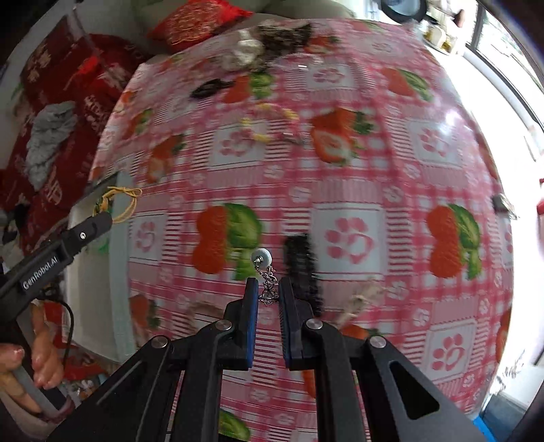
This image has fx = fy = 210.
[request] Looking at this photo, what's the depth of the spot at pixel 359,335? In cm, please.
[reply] 16.5
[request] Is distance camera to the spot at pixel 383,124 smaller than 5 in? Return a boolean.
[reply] false
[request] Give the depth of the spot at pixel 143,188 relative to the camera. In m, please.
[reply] 0.284
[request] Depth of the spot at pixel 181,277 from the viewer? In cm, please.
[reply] 22.9
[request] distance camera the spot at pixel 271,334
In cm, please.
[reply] 18.8
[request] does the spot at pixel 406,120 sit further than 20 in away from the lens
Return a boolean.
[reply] false
